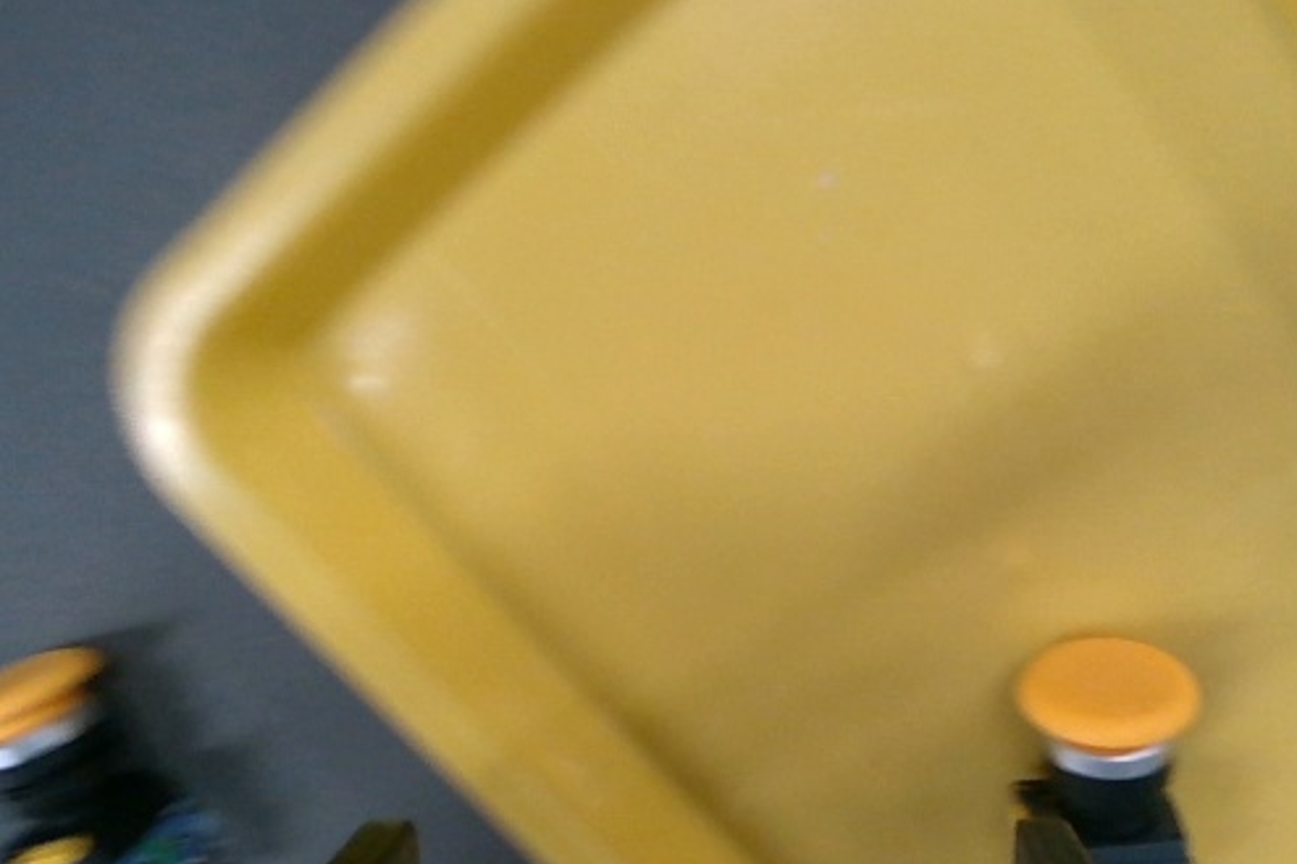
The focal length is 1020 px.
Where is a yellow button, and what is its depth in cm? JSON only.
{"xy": [1098, 691], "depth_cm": 23.0}
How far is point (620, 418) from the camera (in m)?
0.238
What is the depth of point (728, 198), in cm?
22.1
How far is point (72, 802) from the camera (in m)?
0.259
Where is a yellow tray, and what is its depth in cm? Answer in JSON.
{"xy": [817, 290], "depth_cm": 22.6}
